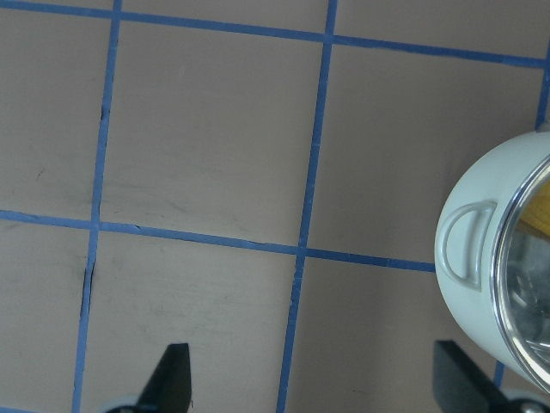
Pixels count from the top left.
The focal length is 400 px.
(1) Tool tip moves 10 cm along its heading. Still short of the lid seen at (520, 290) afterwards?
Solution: yes
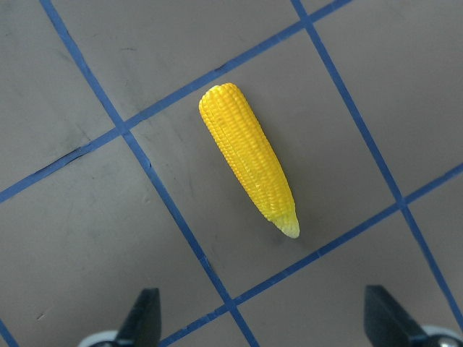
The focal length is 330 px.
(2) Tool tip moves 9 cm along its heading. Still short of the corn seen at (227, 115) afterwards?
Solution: yes
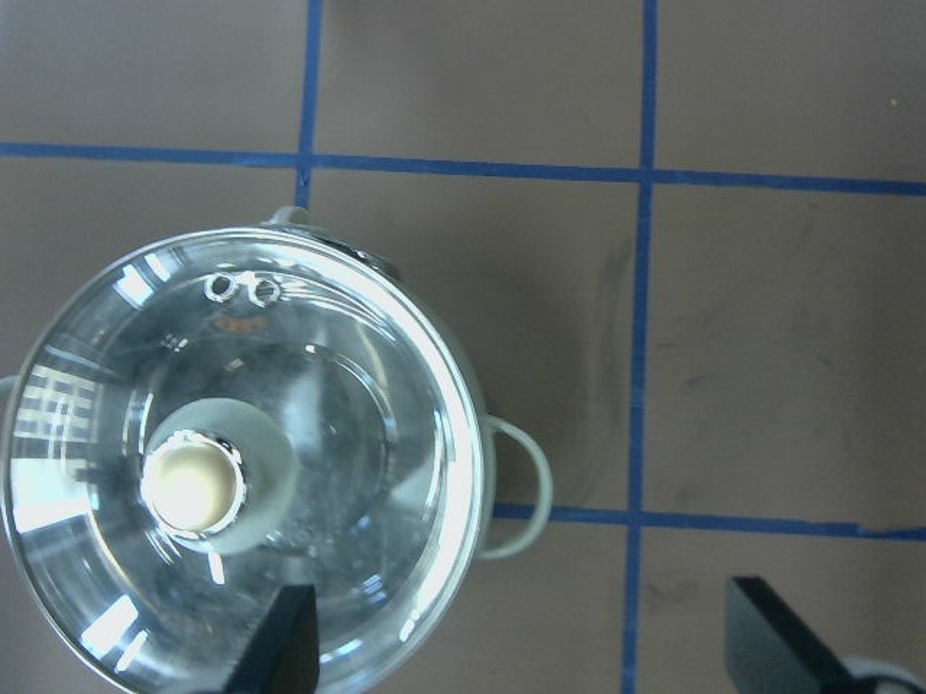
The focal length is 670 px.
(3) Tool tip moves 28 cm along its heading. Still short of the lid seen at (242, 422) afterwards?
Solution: no
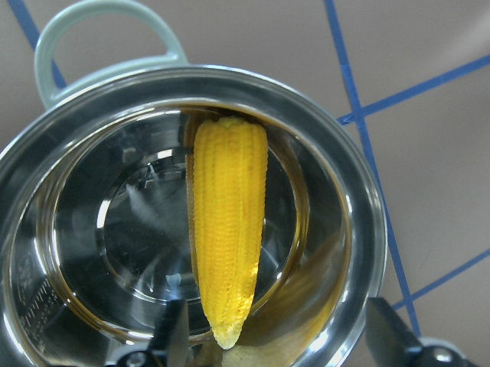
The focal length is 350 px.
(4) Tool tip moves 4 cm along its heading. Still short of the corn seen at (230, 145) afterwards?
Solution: yes
